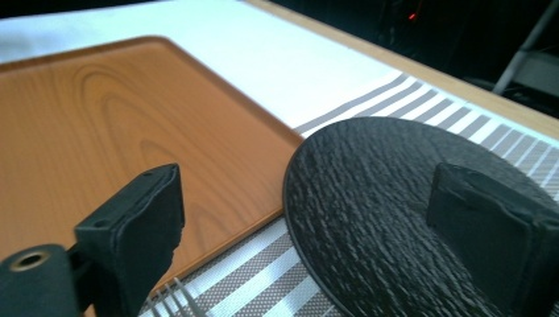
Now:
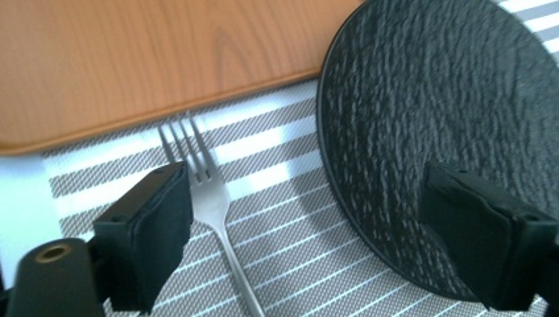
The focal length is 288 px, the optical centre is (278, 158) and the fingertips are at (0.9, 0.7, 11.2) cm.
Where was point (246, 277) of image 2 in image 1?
out of view
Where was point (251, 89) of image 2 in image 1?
[230, 241]
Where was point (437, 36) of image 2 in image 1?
[365, 150]
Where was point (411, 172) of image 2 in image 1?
[404, 261]
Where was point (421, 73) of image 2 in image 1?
[367, 179]
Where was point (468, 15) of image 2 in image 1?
[379, 130]
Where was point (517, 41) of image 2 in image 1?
[424, 134]
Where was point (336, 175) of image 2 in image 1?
[331, 287]
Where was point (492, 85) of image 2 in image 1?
[428, 168]
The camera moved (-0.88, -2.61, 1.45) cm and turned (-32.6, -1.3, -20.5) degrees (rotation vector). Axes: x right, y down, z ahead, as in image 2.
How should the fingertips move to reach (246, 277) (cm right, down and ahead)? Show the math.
In image 1: out of view, so can't triangulate
Estimated depth: about 16.1 cm
Right of the camera = (x - centre x) * depth / focal length = (246 - 278) * 16.1 / 288 = -1.8 cm
Down from the camera = (y - centre y) * depth / focal length = (277 - 158) * 16.1 / 288 = 6.7 cm
Offset = (right, down, depth) - fingertips = (-1.8, 6.7, 16.1) - (0.9, 0.7, 11.2) = (-2.7, 6.0, 4.9) cm
Would closing now pinch that exact spot? no
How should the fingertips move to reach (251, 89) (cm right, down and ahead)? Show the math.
In image 1: (230, 241)
Lens distortion: small
Without the rotation = (230, 241) rotated by (32.6, 1.3, 20.5) degrees = (240, 54)
Parallax in y = 54 - 89 = -35 px
Pixels from centre = 54 - 158 = -104 px
Depth = (focal length * move down - pixels from centre * move ahead) / parallax = (288 * (-2.61) - (-104) * 1.45) / (-35) = (-751.68 - (-150.8)) / (-35) = -600.88 / (-35) = 17.2 cm
Right of the camera = (x - centre x) * depth / focal length = (251 - 278) * 17.2 / 288 = -1.6 cm
Down from the camera = (y - centre y) * depth / focal length = (89 - 158) * 17.2 / 288 = -4.1 cm
Offset = (right, down, depth) - fingertips = (-1.6, -4.1, 17.2) - (0.9, 0.7, 11.2) = (-2.5, -4.8, 6.0) cm
Would closing now pinch that exact spot? no
